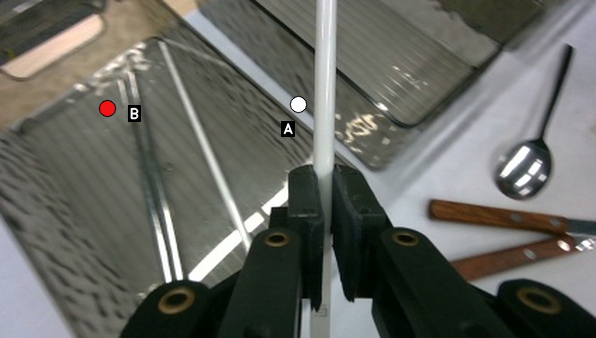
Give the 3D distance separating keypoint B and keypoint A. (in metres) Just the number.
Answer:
0.172
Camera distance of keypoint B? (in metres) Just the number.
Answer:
0.272
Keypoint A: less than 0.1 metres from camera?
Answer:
No
